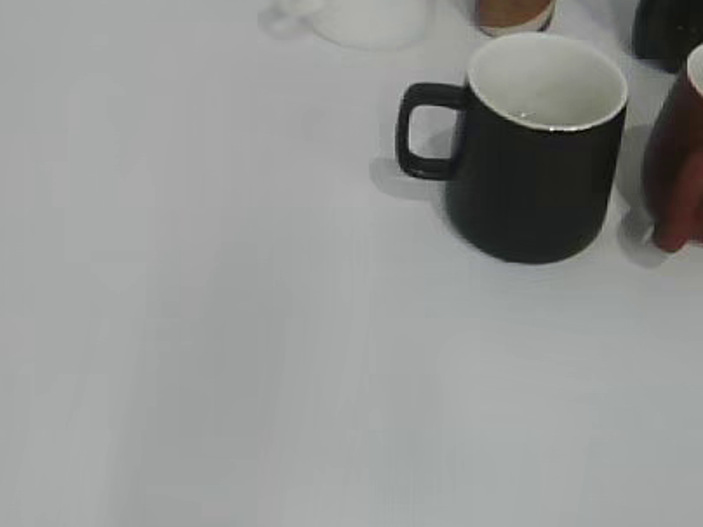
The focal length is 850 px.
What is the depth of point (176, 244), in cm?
43.4
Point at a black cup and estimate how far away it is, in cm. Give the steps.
Position in the image: (531, 143)
Endpoints: (484, 252), (529, 32)
Size in the image = √((529 − 484)² + (252 − 32)²) = 225 px
Real size ≈ 11.4 cm
Distance from the camera = focal length × real size / size in the image = 850 × 11.4 / 225 = 43.1 cm
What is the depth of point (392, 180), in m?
0.48
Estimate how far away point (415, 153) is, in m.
0.50
